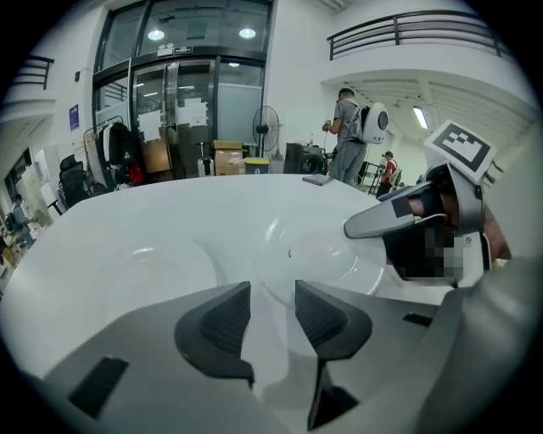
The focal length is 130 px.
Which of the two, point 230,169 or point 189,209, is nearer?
point 189,209

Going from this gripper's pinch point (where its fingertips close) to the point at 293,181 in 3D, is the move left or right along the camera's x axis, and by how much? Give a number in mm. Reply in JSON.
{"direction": "right", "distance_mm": 67}

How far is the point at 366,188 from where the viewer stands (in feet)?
12.39

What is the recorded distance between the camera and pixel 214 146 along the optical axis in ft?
6.30

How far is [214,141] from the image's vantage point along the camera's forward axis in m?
1.93

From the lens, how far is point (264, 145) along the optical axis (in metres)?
2.27

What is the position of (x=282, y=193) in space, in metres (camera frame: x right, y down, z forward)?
(0.032, -0.067, 0.327)

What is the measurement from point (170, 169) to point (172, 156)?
0.921 feet

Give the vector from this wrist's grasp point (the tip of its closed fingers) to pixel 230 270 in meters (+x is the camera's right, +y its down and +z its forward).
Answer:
(-0.053, 0.004, 0.024)

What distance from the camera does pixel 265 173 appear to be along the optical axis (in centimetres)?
199.9

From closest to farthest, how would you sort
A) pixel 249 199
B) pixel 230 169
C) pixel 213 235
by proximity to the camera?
pixel 213 235 → pixel 249 199 → pixel 230 169

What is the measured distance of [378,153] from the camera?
11.484ft

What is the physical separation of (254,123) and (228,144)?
883 mm

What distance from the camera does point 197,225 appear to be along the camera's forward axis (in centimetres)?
19.5

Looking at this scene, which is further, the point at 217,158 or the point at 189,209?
the point at 217,158

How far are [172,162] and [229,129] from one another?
1.32m

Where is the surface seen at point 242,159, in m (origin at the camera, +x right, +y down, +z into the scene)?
(-0.461, -0.968, 1.943)

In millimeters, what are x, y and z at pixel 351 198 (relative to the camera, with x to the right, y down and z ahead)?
(246, -63, 351)

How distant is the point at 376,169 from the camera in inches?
139.00

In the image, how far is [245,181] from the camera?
0.38 meters

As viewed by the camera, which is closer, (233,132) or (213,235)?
(213,235)

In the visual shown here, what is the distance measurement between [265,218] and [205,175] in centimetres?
201.9

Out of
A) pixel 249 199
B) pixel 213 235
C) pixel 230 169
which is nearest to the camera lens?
pixel 213 235

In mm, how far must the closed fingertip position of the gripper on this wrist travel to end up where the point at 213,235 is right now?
120

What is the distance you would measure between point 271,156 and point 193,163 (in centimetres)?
158.7

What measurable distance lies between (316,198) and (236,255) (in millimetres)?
252
